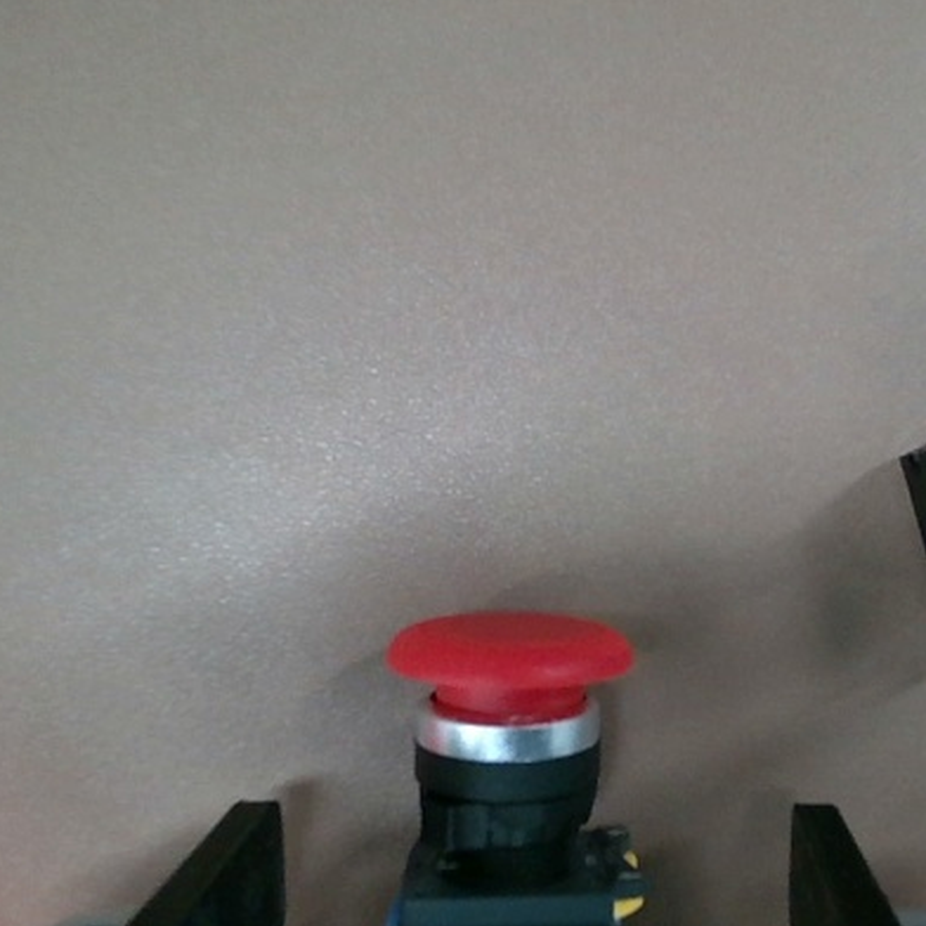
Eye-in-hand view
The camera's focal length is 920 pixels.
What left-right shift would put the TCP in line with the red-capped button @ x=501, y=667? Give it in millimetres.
left 4
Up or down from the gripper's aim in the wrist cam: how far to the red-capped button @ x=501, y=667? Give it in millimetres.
up 36
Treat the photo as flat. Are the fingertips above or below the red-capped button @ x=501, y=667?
below
